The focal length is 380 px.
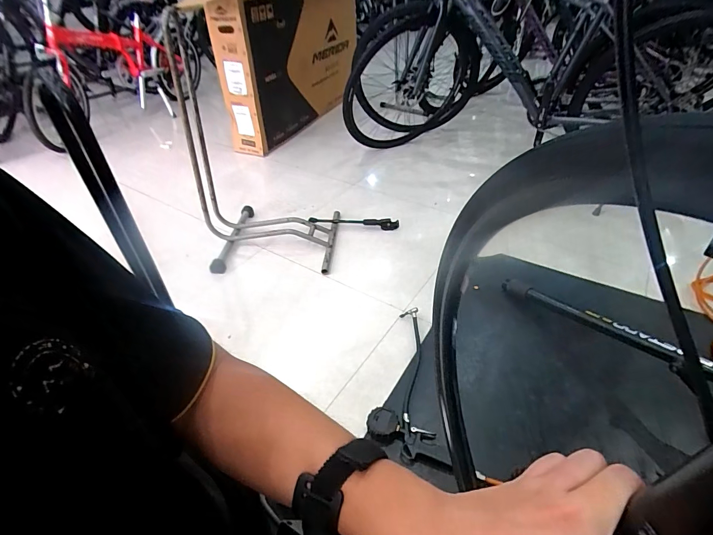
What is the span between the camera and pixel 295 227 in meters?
1.414

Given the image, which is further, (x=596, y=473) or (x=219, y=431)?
(x=219, y=431)

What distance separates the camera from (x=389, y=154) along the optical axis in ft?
6.707

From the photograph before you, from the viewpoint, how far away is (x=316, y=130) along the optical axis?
2.201m

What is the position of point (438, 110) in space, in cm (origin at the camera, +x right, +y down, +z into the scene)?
(51.6, -98.6, 235.8)

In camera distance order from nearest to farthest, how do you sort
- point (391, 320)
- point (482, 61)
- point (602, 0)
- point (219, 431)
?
point (219, 431) → point (391, 320) → point (602, 0) → point (482, 61)

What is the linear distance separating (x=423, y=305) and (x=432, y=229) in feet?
1.513

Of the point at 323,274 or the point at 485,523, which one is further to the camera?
the point at 323,274

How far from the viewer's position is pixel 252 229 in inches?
56.31

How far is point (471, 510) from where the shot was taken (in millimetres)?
228

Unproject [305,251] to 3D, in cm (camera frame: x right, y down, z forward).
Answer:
(-18.5, -5.7, 137.2)

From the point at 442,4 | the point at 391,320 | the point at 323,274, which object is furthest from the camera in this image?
the point at 442,4

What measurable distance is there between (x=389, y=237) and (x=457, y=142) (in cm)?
100.5

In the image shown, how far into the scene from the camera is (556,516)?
21.0 centimetres

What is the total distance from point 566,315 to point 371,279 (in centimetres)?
58.2

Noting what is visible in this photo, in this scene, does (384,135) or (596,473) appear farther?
(384,135)

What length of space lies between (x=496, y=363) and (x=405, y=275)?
40.4 centimetres

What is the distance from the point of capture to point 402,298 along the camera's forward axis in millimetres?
1172

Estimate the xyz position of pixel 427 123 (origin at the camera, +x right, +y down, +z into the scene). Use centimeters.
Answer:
(44.6, -90.3, 235.8)

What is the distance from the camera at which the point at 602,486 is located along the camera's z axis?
0.710ft

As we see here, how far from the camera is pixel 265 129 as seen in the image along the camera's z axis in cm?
214.1

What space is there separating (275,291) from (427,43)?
164.1cm

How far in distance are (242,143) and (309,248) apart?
1.057 meters
